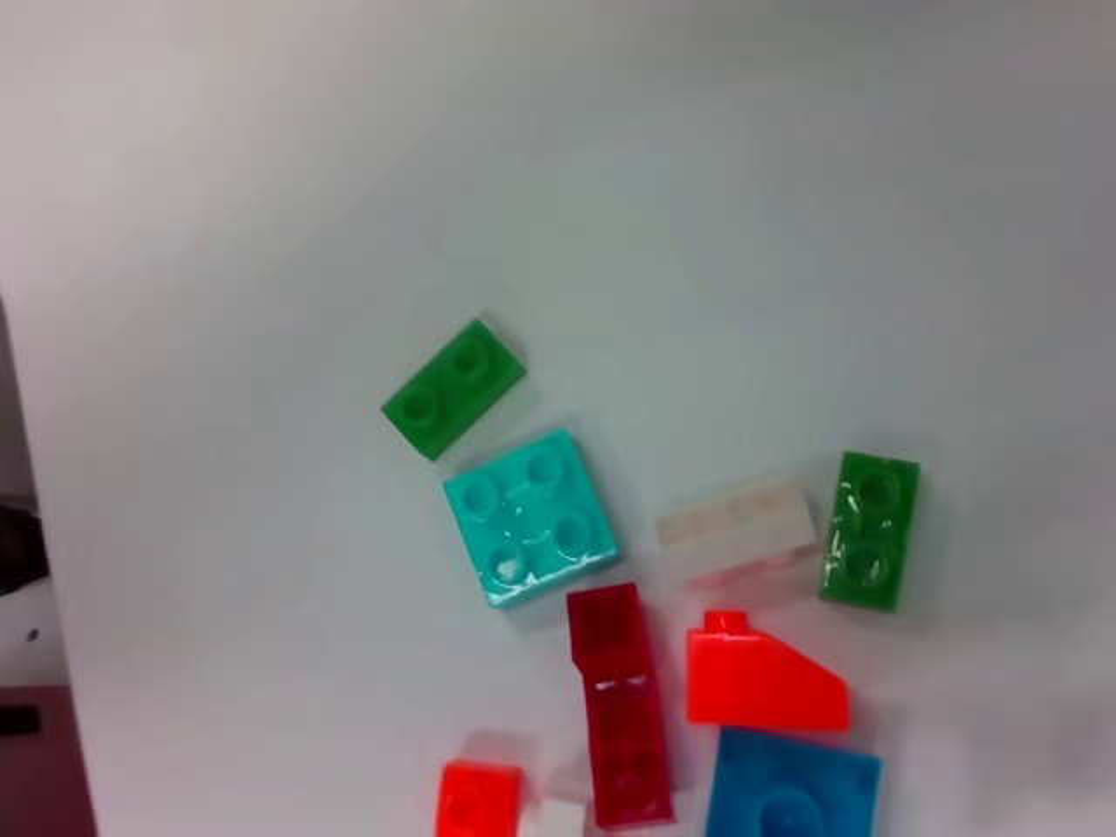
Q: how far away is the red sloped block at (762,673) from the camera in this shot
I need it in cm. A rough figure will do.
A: Approx. 21 centimetres.
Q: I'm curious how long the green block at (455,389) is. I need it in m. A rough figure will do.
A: Approx. 0.03 metres.
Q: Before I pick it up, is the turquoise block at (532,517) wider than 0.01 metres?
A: Yep.
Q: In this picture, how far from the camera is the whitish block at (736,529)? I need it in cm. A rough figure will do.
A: Approx. 22 centimetres.
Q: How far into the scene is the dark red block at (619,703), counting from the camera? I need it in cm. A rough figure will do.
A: Approx. 22 centimetres.
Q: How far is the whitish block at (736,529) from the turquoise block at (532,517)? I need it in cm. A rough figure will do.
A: Approx. 4 centimetres.
